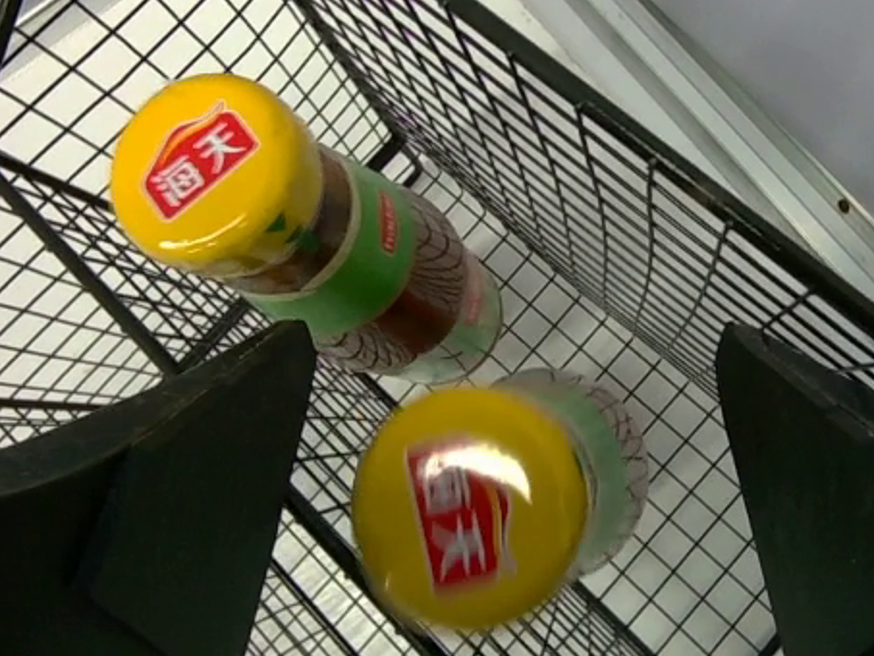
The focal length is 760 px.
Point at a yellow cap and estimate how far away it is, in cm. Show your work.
Position in the image: (471, 500)
Opposite edges: (426, 395), (510, 619)
Size in the image = √((510 − 426)² + (619 − 395)²) = 239 px
True size ≈ 3.1 cm
Depth = focal length × true size / size in the image = 760 × 3.1 / 239 = 9.9 cm
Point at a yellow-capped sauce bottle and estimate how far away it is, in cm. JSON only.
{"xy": [228, 191], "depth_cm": 11.7}
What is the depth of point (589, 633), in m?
0.29
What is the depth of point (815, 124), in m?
0.34
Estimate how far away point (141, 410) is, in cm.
9.8
